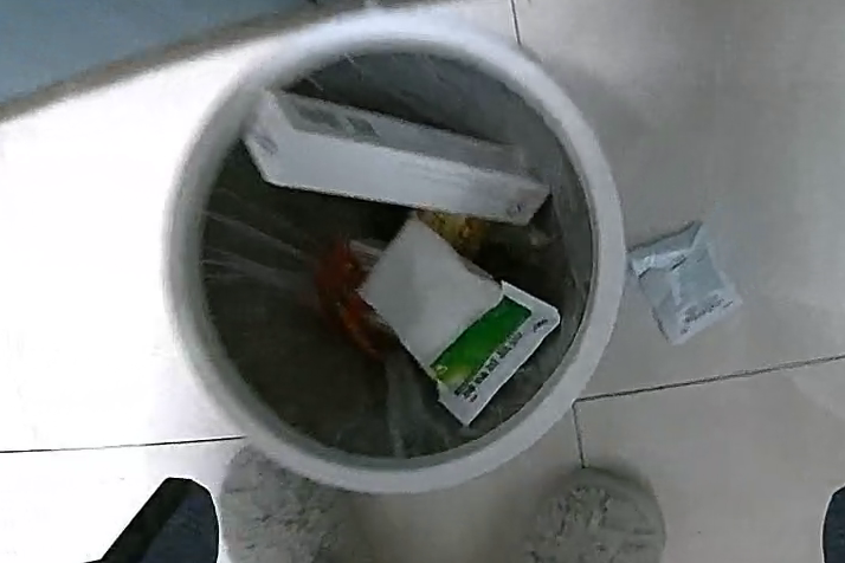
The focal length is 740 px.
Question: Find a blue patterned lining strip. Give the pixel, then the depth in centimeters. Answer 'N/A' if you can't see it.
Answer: N/A

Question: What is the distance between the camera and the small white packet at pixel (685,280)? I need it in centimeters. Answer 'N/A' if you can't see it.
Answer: ~52.9 cm

